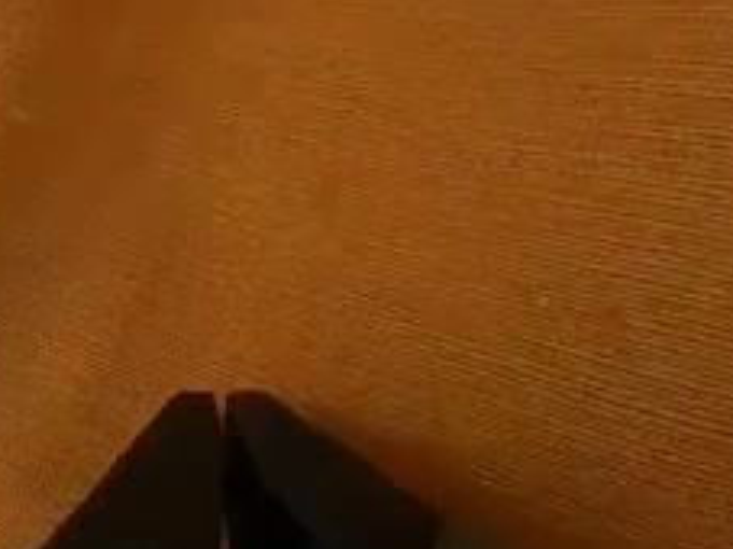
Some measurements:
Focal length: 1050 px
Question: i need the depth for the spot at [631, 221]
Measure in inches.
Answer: 4.1 in from the camera.

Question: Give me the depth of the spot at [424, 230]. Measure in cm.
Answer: The camera is 11.0 cm from the spot at [424, 230].

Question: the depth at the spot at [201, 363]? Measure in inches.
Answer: 4.7 in.

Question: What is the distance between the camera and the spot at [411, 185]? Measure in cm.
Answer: The depth is 11.1 cm.

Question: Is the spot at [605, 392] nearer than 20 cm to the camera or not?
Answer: yes

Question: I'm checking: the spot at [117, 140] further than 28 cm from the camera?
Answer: no

